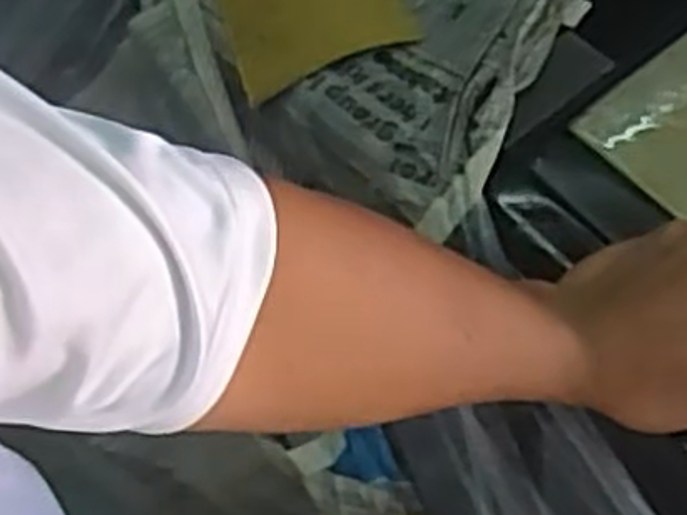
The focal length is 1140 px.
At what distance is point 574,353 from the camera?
480 millimetres

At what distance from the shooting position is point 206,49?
71.3 cm

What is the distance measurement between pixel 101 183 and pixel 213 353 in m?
0.07

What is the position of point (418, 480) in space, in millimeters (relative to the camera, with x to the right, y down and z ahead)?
(42, 127, 657)

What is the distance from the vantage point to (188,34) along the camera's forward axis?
0.72 m

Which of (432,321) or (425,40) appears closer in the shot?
(432,321)

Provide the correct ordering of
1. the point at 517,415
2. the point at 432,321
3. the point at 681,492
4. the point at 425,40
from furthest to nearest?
the point at 425,40, the point at 517,415, the point at 681,492, the point at 432,321

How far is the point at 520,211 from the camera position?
0.59 metres

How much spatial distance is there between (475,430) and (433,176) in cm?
13.7

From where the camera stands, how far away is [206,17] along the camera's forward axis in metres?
0.72

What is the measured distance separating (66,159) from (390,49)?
15.04 inches

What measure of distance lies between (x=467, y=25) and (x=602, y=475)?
25.9 cm

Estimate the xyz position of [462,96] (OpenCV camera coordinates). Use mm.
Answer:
(63, -86, 619)

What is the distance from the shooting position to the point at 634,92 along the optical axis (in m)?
0.61

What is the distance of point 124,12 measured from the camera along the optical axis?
76.3 centimetres

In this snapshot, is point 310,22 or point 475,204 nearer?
point 475,204

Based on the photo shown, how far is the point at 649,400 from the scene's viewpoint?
19.45 inches

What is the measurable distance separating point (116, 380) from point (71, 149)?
0.07m

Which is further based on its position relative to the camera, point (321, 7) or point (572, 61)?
point (321, 7)

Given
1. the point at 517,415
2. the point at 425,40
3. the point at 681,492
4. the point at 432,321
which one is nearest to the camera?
the point at 432,321

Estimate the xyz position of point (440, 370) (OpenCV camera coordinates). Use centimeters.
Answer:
(3.5, 4.2, 42.6)

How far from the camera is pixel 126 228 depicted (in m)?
0.31

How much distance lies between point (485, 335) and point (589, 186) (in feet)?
0.61
